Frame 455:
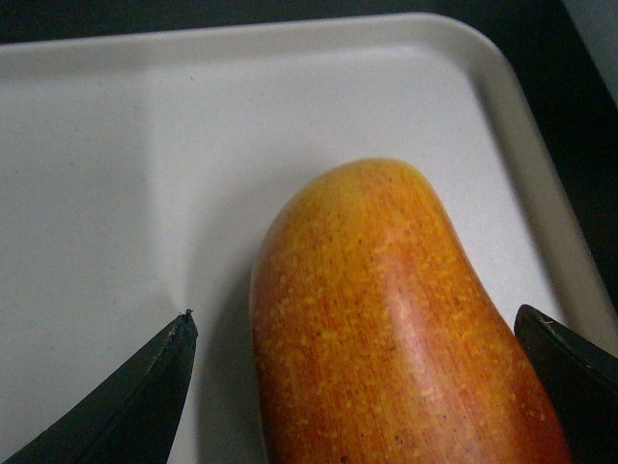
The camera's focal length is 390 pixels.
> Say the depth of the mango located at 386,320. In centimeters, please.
6.7 centimetres
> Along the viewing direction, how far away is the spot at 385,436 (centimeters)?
6.2 centimetres
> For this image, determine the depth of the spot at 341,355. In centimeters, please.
6.8 centimetres
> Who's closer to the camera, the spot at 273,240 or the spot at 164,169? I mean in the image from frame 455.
the spot at 273,240
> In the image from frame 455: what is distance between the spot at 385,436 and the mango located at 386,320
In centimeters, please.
1.9 centimetres
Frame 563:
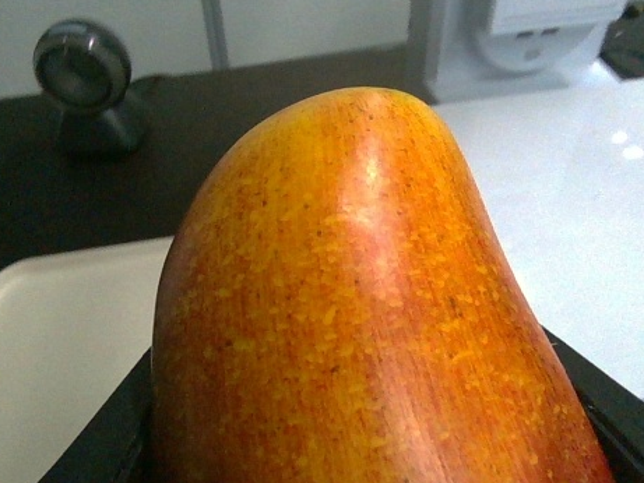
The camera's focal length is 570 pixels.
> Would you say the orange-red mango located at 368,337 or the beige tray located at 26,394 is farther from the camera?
the beige tray
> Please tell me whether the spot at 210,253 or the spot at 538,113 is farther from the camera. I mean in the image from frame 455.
the spot at 538,113
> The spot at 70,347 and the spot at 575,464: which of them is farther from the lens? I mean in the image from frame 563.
the spot at 70,347
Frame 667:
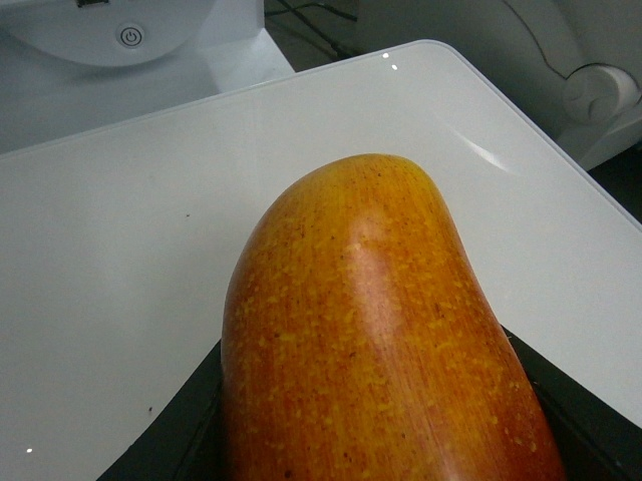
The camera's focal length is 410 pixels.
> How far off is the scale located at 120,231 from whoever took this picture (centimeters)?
15.9 centimetres
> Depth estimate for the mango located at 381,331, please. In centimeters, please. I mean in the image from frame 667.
6.3 centimetres
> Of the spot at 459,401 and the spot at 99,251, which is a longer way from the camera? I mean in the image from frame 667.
the spot at 99,251
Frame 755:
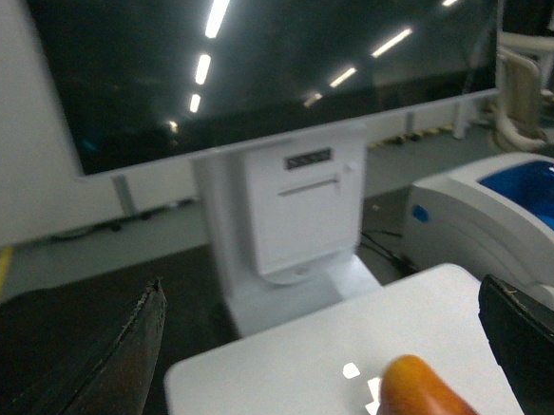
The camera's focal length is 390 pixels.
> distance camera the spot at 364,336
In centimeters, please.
38.7 centimetres
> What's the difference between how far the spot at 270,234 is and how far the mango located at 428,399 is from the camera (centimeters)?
12.3 centimetres
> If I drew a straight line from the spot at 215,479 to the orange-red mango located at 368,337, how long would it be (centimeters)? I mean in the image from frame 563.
2.4 centimetres
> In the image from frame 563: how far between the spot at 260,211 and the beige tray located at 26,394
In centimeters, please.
39.3 centimetres
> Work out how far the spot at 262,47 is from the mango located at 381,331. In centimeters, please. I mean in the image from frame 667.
24.2 centimetres
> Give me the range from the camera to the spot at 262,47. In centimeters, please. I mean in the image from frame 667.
25.3 centimetres
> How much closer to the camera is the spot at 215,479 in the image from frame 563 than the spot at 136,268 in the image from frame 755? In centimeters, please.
52.1 centimetres
